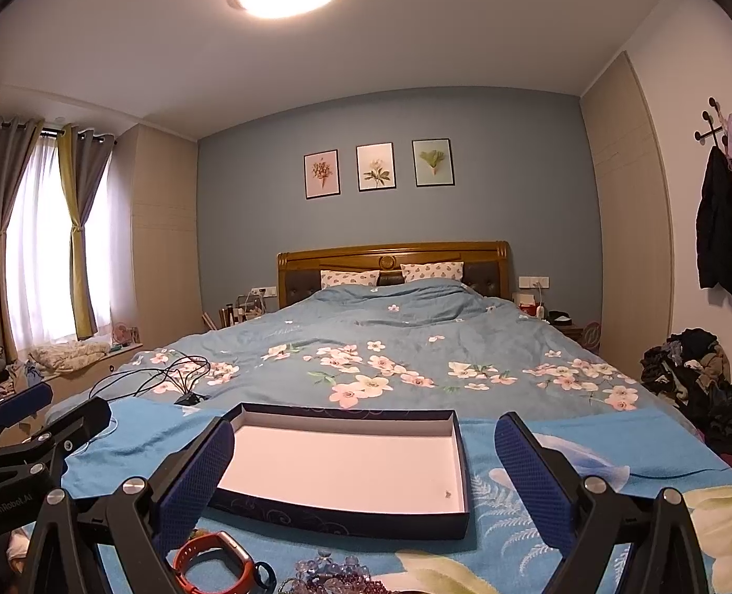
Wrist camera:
Input: If I'm looking through this camera, how far away is the box at (340, 522)? Use a full sentence.
Output: The box at (340, 522) is at a depth of 0.21 meters.
Input: How much distance separates the camera from the spot at (586, 292)? Use a full sentence.
Output: The estimated depth of the spot at (586, 292) from the camera is 2.14 meters.
Input: Give me the depth of the spot at (222, 261). Use a full sentence.
Output: The camera is separated from the spot at (222, 261) by 2.80 meters.
